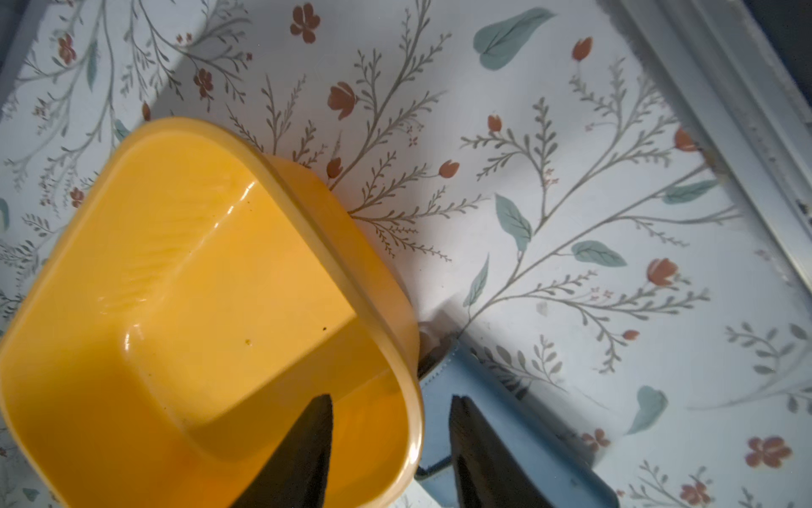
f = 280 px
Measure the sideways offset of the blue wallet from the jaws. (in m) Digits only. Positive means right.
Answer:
+0.083
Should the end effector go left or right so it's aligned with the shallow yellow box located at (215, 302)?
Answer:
left
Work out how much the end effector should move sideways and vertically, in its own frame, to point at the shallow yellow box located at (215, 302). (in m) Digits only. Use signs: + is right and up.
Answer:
-0.126, -0.032
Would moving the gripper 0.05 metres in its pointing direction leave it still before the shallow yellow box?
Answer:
yep
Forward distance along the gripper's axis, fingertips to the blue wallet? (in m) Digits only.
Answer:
0.017
